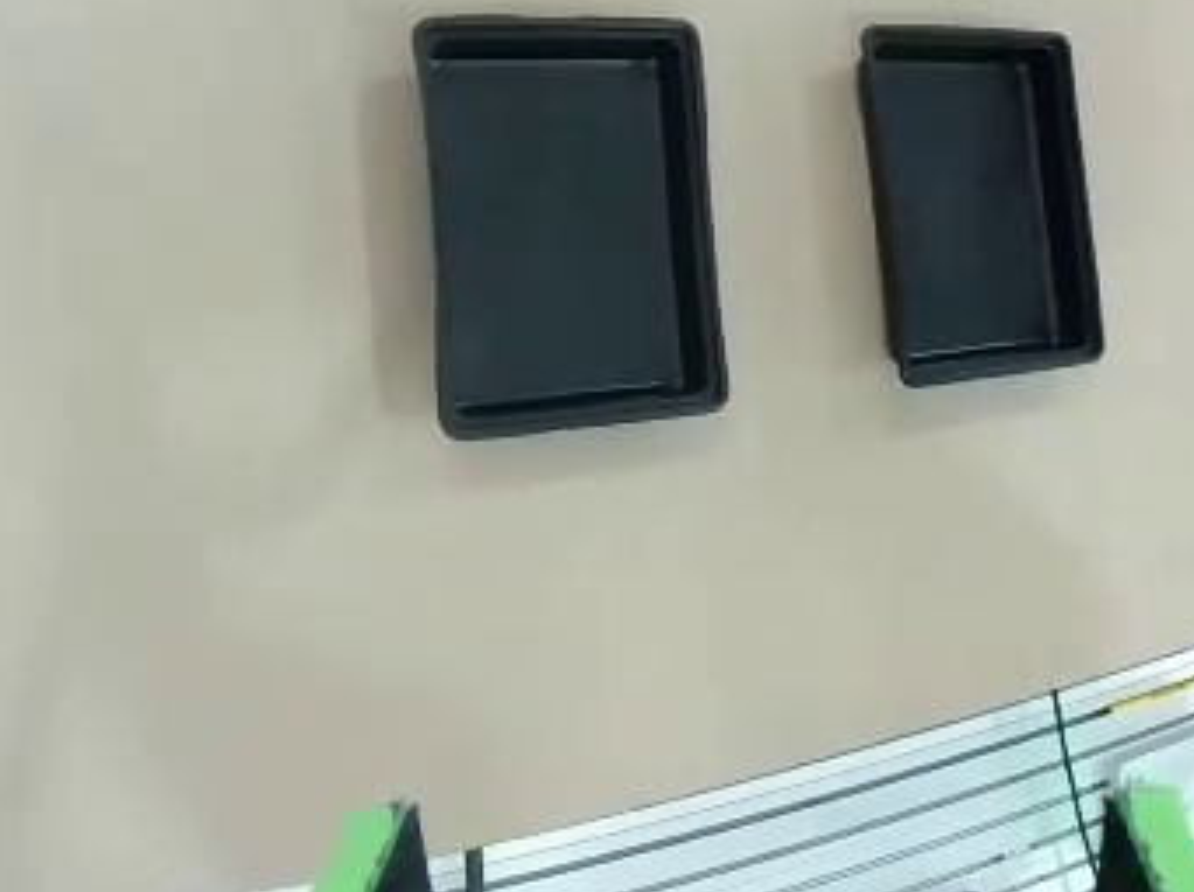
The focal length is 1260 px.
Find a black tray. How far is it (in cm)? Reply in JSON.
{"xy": [558, 120], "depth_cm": 58.6}
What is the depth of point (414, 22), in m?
0.555
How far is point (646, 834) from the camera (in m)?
0.773
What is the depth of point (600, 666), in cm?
61.1
